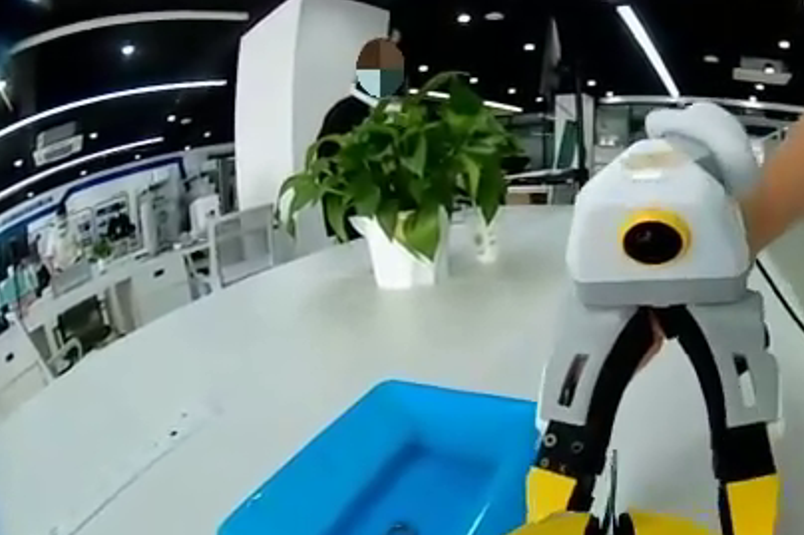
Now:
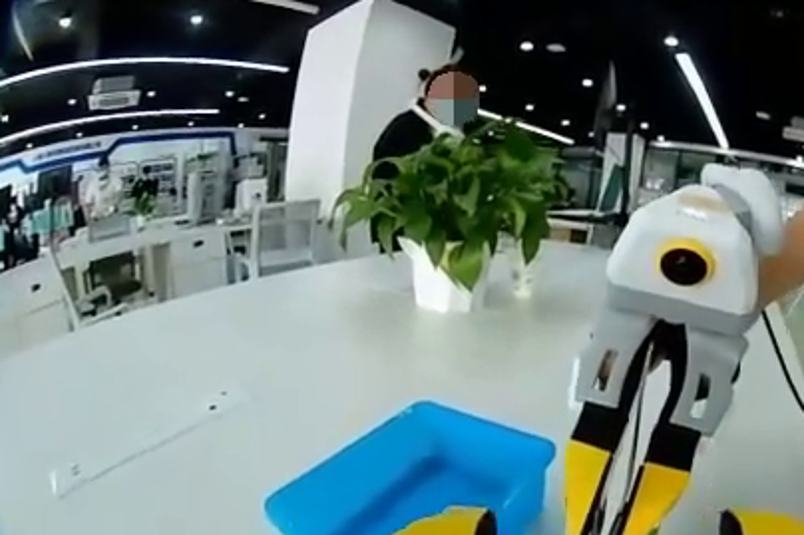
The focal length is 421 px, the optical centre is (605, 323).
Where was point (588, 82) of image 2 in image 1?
[530, 46]
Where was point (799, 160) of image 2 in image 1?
[752, 100]
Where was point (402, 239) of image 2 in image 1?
[355, 219]
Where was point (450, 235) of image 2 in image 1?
[402, 204]
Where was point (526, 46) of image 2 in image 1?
[463, 19]
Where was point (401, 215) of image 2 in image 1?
[348, 192]
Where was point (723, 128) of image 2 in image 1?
[672, 76]
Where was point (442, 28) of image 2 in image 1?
[376, 12]
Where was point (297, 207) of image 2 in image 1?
[251, 216]
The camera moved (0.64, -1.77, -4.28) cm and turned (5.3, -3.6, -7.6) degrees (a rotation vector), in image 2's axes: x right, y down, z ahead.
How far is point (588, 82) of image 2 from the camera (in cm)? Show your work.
Same point in image 1: (530, 46)
Lens distortion: too large to triangulate
Depth ≈ 452.9 cm
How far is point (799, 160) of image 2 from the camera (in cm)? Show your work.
Same point in image 1: (752, 100)
Lens distortion: too large to triangulate
Depth ≈ 502.8 cm
